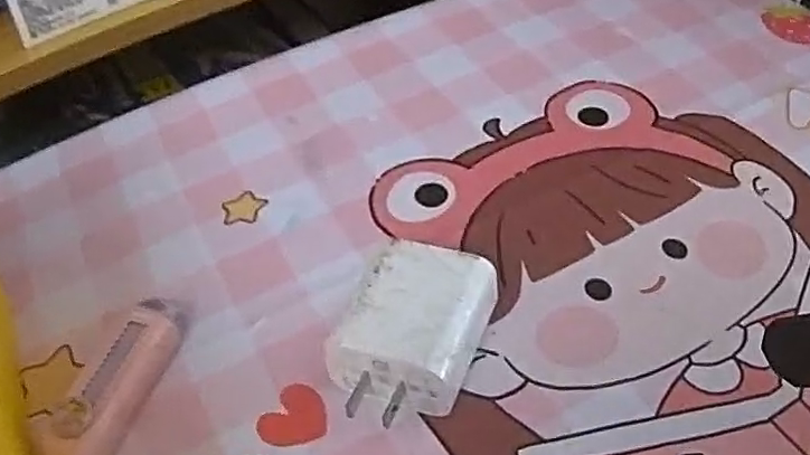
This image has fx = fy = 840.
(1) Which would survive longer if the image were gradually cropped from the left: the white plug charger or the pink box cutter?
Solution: the white plug charger
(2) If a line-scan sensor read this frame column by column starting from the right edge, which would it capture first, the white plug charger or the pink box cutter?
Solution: the white plug charger
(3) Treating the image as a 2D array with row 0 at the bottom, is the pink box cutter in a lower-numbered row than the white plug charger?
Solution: yes
